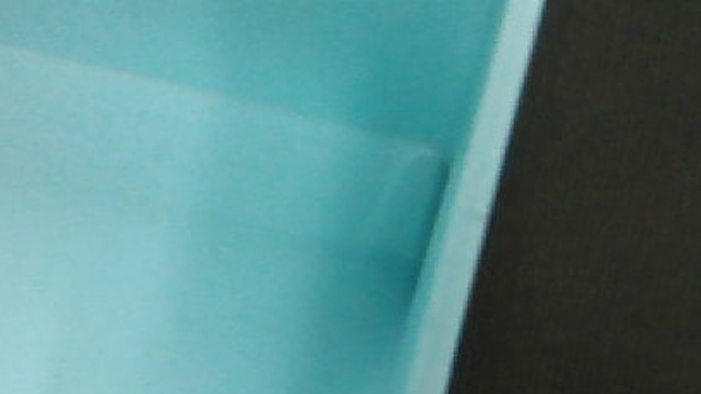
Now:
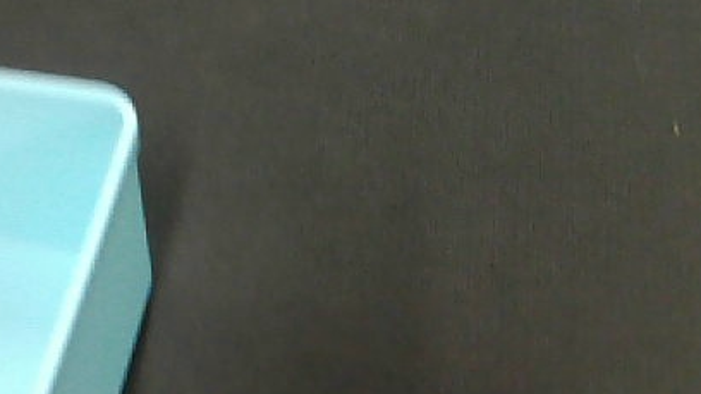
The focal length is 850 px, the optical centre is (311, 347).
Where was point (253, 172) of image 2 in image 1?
[638, 121]
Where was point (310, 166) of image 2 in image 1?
out of view
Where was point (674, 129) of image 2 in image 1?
out of view
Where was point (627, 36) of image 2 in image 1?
out of view
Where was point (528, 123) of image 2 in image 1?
out of view
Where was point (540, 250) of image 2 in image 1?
out of view
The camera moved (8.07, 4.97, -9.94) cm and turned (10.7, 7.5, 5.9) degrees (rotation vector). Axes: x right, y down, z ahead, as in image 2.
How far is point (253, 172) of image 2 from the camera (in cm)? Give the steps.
Match in image 1: (638, 121)
Lens distortion: small
Without the rotation = (638, 121) rotated by (-10.7, -7.5, -5.9) degrees = (492, 266)
Shift in x = 492 - 253 = 239 px
Pixels from centre = 492 - 311 = 181 px
Depth = (focal length * move right - pixels from centre * move ahead) / shift = (850 * 8.07 - 181 * (-9.94)) / 239 = (6859.5 - (-1799.14)) / 239 = 8658.64 / 239 = 36.2 cm
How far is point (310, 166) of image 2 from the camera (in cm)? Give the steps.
Match in image 1: out of view, so can't triangulate
Estimated depth ≈ 36.6 cm
